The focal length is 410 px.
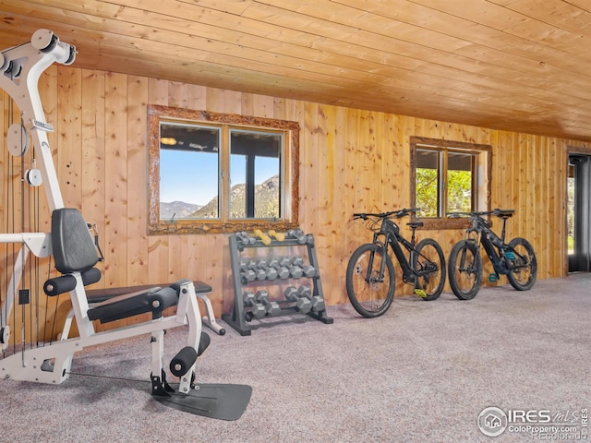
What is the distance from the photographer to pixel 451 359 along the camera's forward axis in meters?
2.79

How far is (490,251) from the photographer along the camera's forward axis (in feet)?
16.9

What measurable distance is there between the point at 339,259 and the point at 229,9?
2808mm

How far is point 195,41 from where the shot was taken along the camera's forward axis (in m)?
2.80

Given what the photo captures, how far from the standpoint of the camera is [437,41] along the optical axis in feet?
9.27

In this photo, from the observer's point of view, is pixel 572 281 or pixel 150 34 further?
pixel 572 281

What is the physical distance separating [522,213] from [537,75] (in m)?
2.92

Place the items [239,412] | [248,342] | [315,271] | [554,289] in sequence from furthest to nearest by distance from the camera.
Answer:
[554,289]
[315,271]
[248,342]
[239,412]

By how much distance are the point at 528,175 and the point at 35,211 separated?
6083 millimetres

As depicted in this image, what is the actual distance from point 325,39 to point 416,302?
3043 mm

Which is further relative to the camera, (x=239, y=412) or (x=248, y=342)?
(x=248, y=342)

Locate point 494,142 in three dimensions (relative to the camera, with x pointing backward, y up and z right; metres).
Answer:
(-5.66, 1.08, 2.72)

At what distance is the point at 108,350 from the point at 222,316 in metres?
1.10

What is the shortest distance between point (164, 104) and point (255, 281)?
180 cm

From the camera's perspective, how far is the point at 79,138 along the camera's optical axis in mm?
3312

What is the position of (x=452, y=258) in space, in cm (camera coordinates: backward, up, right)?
(-475, -43, 179)

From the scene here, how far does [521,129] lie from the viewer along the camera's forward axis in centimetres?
567

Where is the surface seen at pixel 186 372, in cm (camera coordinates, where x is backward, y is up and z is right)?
(-209, -76, -55)

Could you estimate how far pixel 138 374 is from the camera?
99.4 inches

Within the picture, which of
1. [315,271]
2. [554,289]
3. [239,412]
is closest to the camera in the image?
[239,412]

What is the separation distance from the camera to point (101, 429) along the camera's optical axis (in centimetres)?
187

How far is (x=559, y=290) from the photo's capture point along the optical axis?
17.3 feet
